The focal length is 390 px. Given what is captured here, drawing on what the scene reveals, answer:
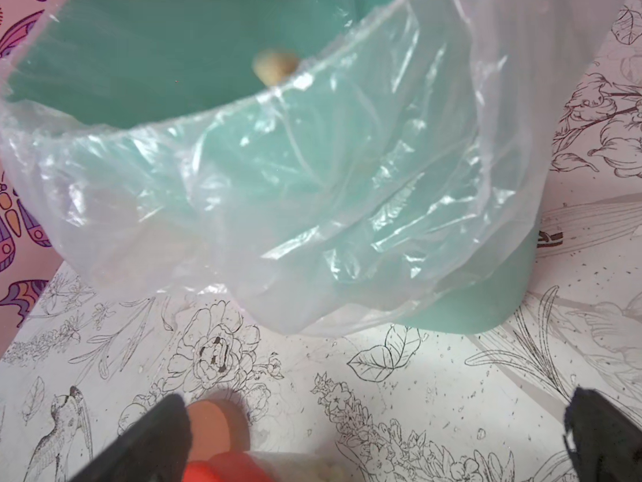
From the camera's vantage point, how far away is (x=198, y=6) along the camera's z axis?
24.2 cm

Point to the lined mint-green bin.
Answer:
(463,298)

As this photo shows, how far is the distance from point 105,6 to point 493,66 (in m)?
0.213

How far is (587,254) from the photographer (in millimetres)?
262

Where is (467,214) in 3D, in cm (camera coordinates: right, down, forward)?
(3.9, -0.7, 9.8)

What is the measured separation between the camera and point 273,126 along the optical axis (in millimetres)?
81

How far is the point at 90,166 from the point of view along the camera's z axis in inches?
4.44

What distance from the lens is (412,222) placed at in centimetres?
10.6

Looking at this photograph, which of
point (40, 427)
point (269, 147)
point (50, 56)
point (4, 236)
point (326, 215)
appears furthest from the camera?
point (4, 236)

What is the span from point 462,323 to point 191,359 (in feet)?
0.925

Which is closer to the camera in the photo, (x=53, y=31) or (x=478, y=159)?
(x=478, y=159)

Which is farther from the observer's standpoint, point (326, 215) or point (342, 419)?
point (342, 419)

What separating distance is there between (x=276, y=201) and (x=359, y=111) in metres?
0.029

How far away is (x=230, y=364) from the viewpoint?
15.68 inches

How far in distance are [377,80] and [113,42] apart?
0.191 m

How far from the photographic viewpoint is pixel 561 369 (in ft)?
0.813

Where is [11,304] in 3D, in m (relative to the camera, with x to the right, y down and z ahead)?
(-0.459, 0.084, 0.680)

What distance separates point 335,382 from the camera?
0.333m
